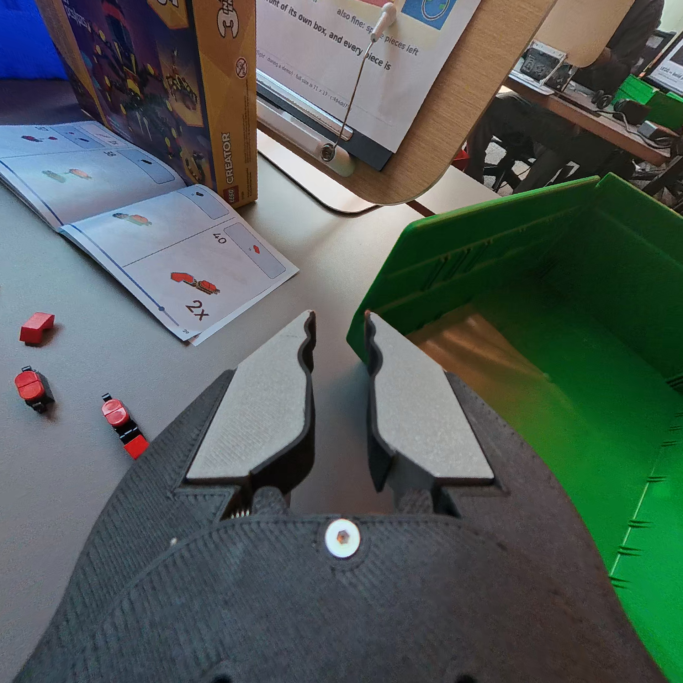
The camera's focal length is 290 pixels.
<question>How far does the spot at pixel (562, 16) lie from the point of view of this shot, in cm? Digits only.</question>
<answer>100.0</answer>
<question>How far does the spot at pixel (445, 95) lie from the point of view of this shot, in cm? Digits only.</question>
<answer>19.3</answer>
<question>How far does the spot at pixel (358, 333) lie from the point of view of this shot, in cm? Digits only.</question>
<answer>16.6</answer>
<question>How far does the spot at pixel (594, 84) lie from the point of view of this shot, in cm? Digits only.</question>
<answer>133.6</answer>
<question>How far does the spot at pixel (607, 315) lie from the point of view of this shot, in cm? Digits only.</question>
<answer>29.5</answer>
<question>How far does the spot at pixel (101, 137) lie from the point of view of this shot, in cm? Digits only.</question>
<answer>26.0</answer>
